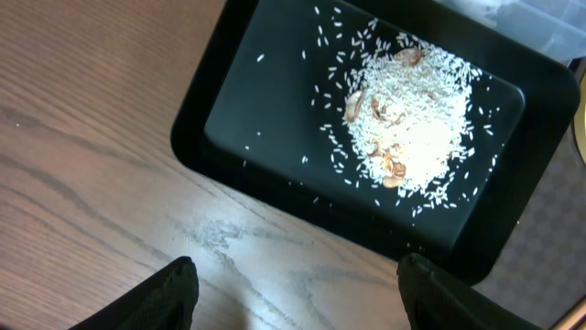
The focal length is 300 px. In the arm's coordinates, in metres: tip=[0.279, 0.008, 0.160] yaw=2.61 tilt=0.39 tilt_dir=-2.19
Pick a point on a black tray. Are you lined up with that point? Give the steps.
Black tray: pixel (198, 119)
Spot straight below the gripper: (287, 191)
Offset right in the image ~ -0.074 m
Offset up in the image ~ 0.060 m
Image right, in the arm's axes = (cos(yaw), sin(yaw)) = (cos(2.61), sin(2.61)) = (-0.862, 0.507)
Image up, in the arm's axes = (-sin(yaw), cos(yaw)) = (-0.507, -0.862)
Move = offset right * image right + offset up * image up = -0.074 * (-0.862, 0.507) + 0.060 * (-0.507, -0.862) = (0.033, -0.089) m
New position = tip + move = (0.279, 0.008) + (0.033, -0.089) = (0.312, -0.081) m
Distance to move = sqrt(0.033**2 + (-0.089)**2) = 0.095 m
Lined up (within 0.02 m)? 0.095 >= 0.02, so no
